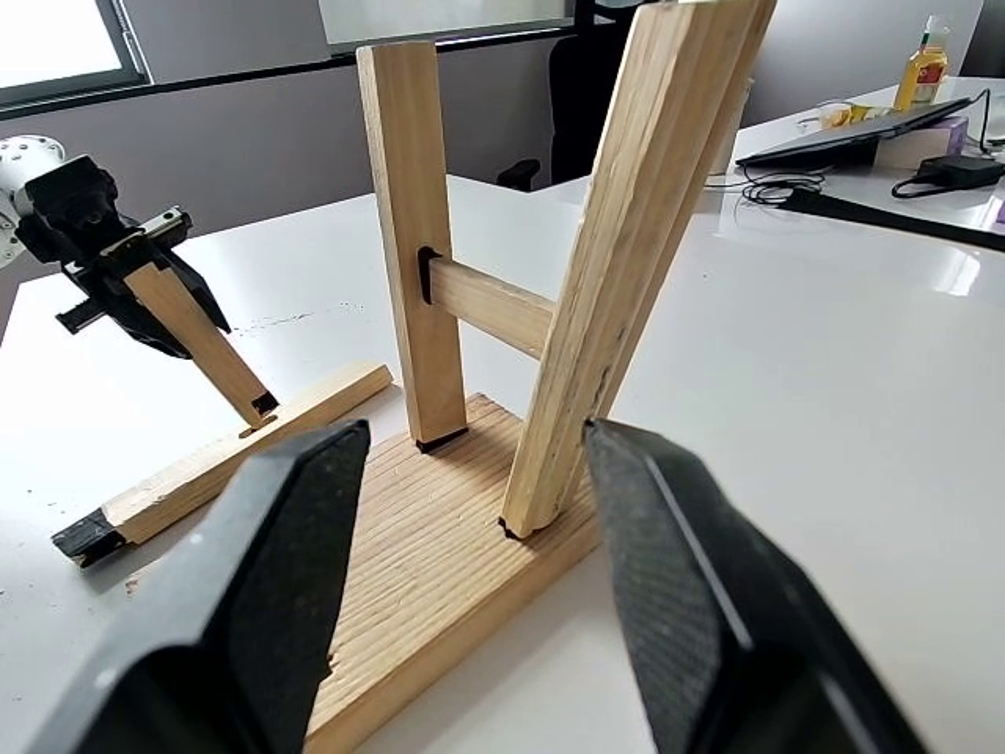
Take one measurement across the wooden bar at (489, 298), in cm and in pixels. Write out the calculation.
True size ≈ 2.5 cm
Edges: (476, 327), (499, 280)
Size in the image = √((499 - 476)² + (327 - 280)²) = 52 px
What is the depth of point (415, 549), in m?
0.24
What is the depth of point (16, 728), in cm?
20.7
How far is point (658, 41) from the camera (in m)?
0.11
